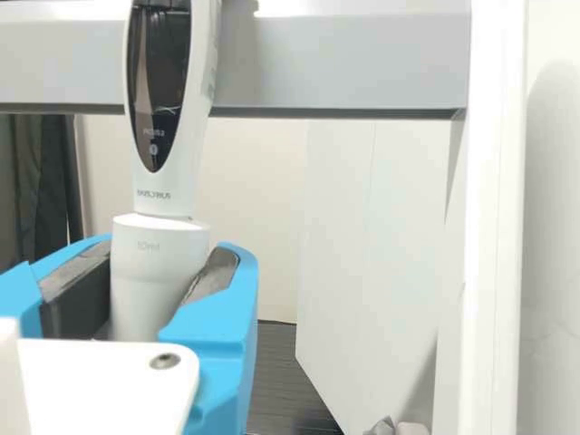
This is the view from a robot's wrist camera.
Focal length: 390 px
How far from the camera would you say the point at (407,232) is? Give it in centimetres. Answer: 27.6 centimetres
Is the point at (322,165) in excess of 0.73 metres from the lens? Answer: no
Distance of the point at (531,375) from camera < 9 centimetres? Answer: no
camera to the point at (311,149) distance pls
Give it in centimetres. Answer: 44.4 centimetres
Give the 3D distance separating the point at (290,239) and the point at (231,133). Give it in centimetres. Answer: 29.8 centimetres
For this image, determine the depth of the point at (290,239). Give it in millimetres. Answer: 977 millimetres
